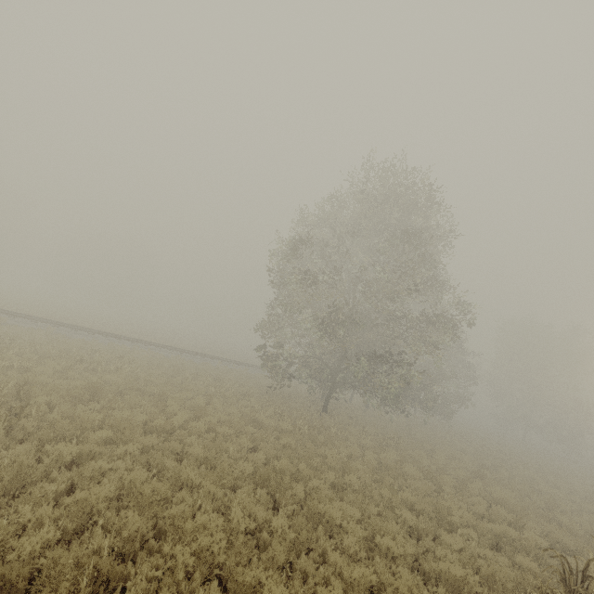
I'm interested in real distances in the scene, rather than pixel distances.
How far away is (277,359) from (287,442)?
7636 mm

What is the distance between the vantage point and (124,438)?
333 inches

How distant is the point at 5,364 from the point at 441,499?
17.2 metres

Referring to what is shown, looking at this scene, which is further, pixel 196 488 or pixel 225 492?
pixel 225 492

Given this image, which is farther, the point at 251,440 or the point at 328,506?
the point at 251,440

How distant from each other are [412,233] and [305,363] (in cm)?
1197

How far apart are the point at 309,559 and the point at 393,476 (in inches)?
279

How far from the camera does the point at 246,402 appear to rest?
55.1 feet

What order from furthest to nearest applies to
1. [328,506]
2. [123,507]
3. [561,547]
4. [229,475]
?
[561,547] > [229,475] > [328,506] > [123,507]

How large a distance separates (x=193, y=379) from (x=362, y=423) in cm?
1215

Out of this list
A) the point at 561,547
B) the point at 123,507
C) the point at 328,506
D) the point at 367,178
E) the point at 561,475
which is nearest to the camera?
the point at 123,507

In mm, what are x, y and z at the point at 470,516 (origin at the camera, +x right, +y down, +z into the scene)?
(5678, 7200, 9742)

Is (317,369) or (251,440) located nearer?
(251,440)

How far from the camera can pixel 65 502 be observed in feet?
17.3

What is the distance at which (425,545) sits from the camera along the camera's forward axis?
25.8 feet

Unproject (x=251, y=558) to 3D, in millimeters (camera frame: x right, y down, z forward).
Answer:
(-893, 5185, 5895)

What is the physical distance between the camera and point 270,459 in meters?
10.6

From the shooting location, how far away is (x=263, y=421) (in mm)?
14188

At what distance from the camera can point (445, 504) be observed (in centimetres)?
1023

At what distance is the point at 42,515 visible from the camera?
4.85 metres

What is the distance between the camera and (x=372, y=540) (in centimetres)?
764
